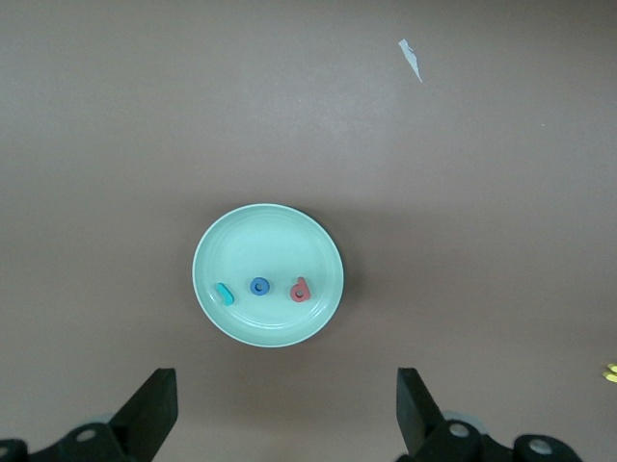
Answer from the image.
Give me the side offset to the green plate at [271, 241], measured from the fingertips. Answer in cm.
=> 4.4 centimetres left
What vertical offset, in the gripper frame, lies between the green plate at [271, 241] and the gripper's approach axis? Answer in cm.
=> 2.5 centimetres up
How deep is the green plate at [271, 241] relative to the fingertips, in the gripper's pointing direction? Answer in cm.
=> 34.0 centimetres
